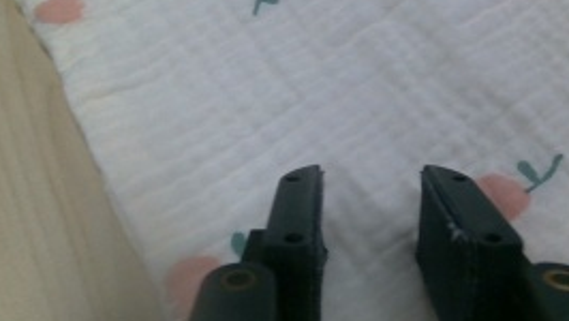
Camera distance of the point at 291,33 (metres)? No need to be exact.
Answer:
0.13 meters
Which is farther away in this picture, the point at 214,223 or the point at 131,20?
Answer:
the point at 131,20
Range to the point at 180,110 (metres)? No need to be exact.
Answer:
0.13 meters
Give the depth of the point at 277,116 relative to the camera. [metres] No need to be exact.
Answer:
0.12 meters
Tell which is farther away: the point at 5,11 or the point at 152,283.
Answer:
the point at 5,11
